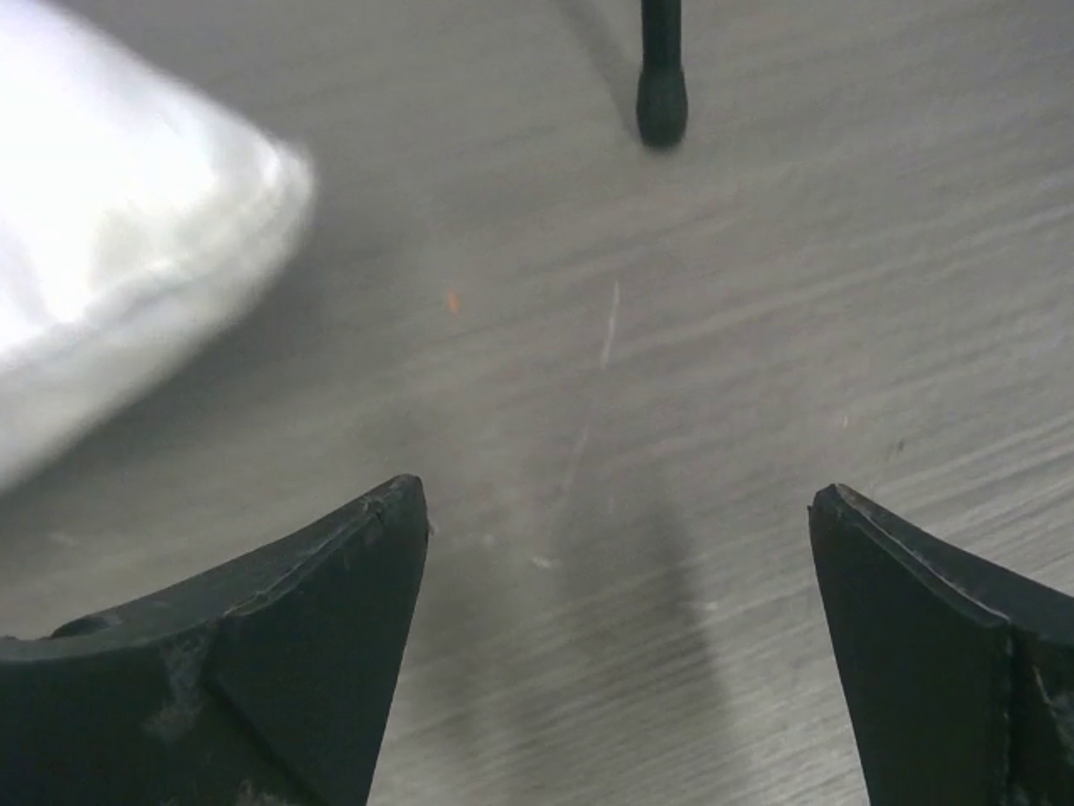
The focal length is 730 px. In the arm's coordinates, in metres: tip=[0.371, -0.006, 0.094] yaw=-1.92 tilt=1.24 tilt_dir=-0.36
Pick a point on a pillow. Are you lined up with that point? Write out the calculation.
Pillow: pixel (118, 202)
Spot straight below the gripper: (611, 561)
Offset right in the picture ≈ -0.088 m
Offset up in the picture ≈ 0.043 m
Picture right, in the arm's axes = (cos(yaw), sin(yaw)) = (cos(-1.92), sin(-1.92)) = (-0.342, -0.940)
Picture up, in the arm's axes = (-sin(yaw), cos(yaw)) = (0.940, -0.342)
Move = offset right × picture right + offset up × picture up = -0.088 × (-0.342, -0.940) + 0.043 × (0.940, -0.342) = (0.071, 0.068) m
New position = tip + move = (0.371, -0.006) + (0.071, 0.068) = (0.442, 0.062) m
Length of the move = √(0.071² + 0.068²) = 0.098 m
Lined up (within 0.02 m)? 0.098 ≥ 0.02, so no
